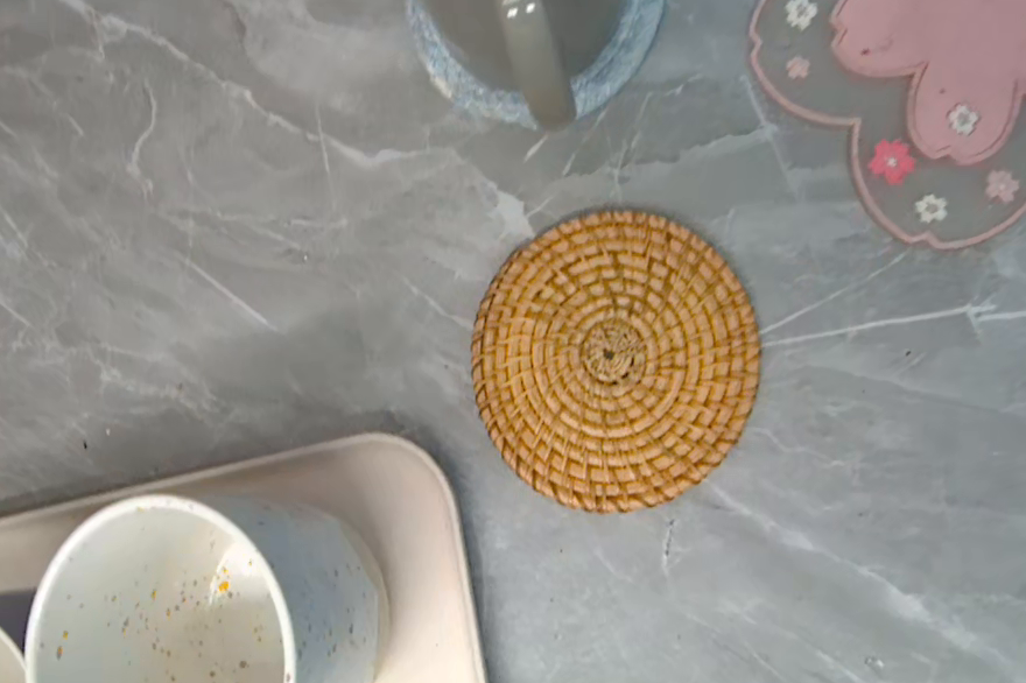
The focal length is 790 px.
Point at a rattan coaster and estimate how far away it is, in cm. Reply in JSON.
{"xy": [618, 342], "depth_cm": 29.7}
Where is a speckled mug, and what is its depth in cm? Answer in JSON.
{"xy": [205, 633], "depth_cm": 31.5}
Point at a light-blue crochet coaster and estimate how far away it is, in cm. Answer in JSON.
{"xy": [493, 104], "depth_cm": 31.5}
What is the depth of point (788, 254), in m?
0.290
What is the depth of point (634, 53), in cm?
30.6
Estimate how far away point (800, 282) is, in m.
0.289
